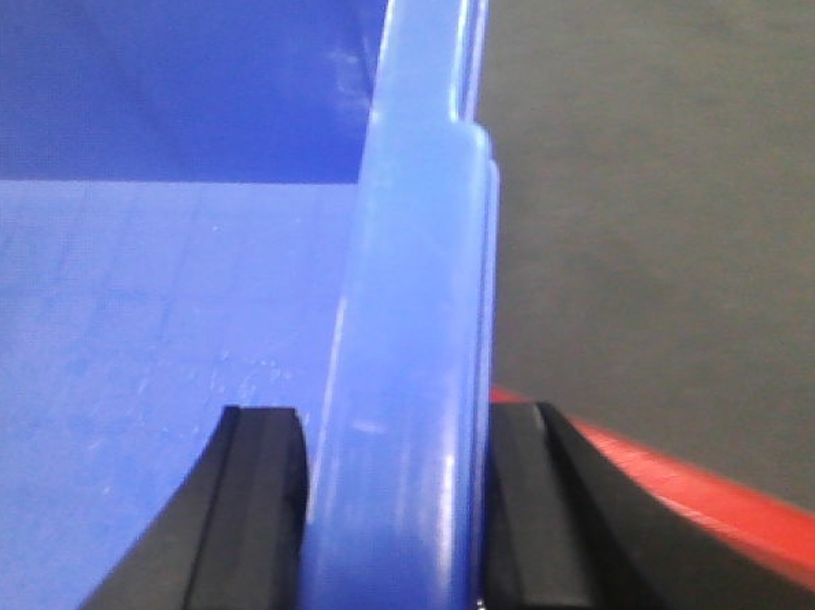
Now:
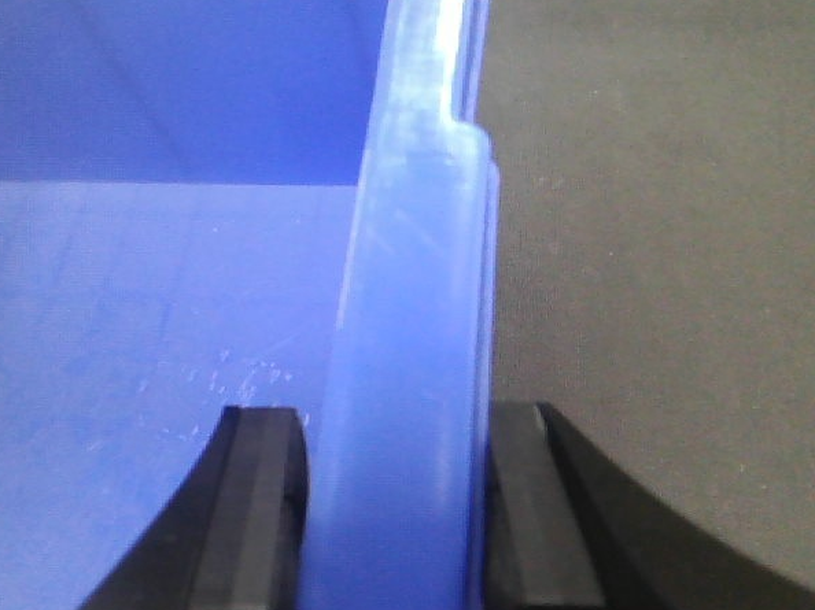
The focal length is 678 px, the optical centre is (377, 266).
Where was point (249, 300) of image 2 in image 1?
[250, 300]
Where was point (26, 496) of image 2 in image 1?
[29, 496]
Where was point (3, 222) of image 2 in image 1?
[5, 222]
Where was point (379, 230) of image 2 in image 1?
[382, 233]
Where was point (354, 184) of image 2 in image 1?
[355, 182]
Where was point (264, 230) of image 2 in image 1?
[265, 231]
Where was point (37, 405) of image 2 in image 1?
[40, 404]
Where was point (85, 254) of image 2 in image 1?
[87, 254]
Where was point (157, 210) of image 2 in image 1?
[158, 210]
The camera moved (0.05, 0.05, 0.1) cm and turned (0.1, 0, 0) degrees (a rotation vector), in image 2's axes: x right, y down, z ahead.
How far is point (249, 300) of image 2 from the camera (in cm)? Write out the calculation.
In image 1: (250, 300)
Lens distortion: small
Corrected for the turn = (250, 300) rotated by (-0.1, 0, 0) degrees = (250, 301)
Disparity in x = 250 - 249 = 1 px, too small to triangulate
Depth: about 30.1 cm
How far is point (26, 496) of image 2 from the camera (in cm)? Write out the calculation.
In image 1: (29, 496)
Lens distortion: small
Corrected for the turn = (29, 496) rotated by (-0.1, 0, 0) degrees = (29, 497)
Disparity in x = 29 - 26 = 3 px, too small to triangulate
Depth: about 27.2 cm
